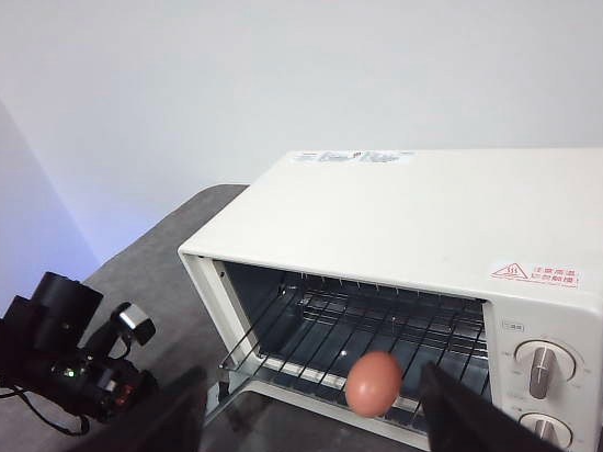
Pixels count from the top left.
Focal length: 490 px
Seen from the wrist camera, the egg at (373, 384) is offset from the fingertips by 4.8 cm to the right.
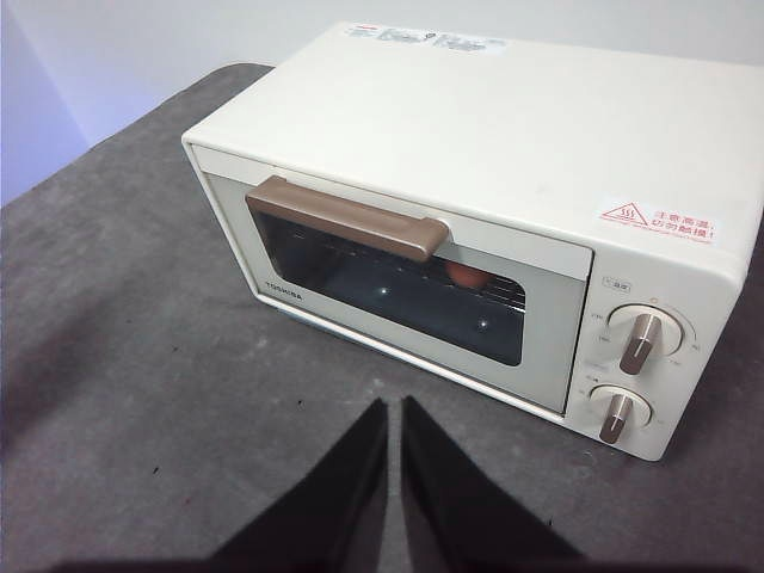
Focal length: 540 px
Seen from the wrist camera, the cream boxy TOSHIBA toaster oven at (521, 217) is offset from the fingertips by 6.7 cm to the right.
